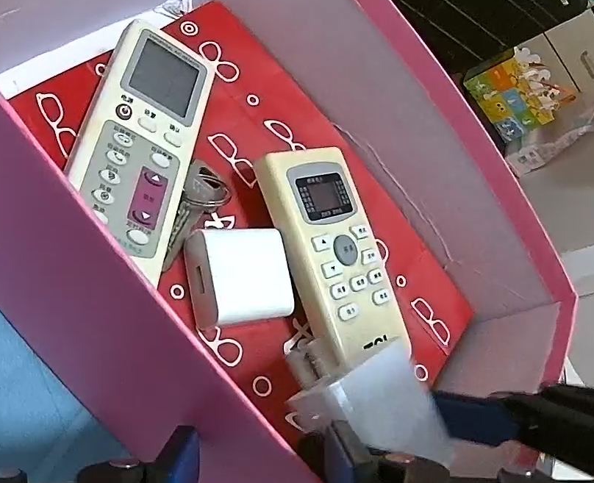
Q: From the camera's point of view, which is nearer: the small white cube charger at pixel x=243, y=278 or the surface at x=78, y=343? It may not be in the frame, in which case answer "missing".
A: The surface at x=78, y=343, I think.
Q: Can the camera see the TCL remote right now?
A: yes
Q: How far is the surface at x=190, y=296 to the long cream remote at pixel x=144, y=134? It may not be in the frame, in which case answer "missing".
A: The distance is about 7.1 cm.
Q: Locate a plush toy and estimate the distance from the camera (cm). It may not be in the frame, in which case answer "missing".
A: missing
